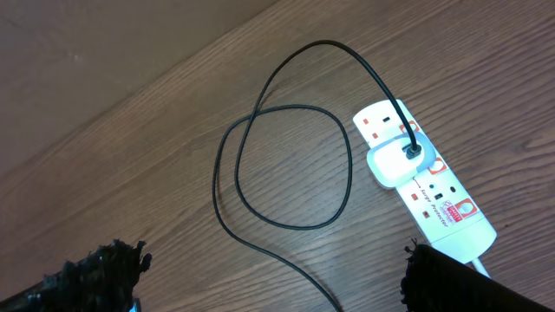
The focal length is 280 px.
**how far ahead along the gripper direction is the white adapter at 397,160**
Looks like 20 cm.

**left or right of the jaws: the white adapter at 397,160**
Right, as far as I can tell.

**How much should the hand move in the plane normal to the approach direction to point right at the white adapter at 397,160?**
Move 13 cm right and 6 cm down.

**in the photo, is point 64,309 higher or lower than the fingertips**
Point 64,309 is lower in the photo.

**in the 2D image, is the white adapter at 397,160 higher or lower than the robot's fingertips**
The white adapter at 397,160 is higher in the 2D image.

